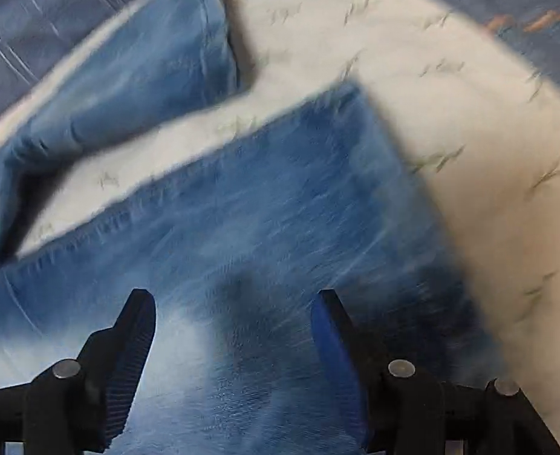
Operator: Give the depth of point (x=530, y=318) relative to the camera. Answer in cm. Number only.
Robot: 11.5
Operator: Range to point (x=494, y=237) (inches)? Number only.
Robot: 5.1
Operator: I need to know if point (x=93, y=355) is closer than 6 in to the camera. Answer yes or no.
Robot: Yes
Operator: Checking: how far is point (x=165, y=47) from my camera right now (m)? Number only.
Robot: 0.218
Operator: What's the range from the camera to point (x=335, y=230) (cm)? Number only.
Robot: 15.0
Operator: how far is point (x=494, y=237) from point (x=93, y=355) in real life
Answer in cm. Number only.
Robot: 14.2
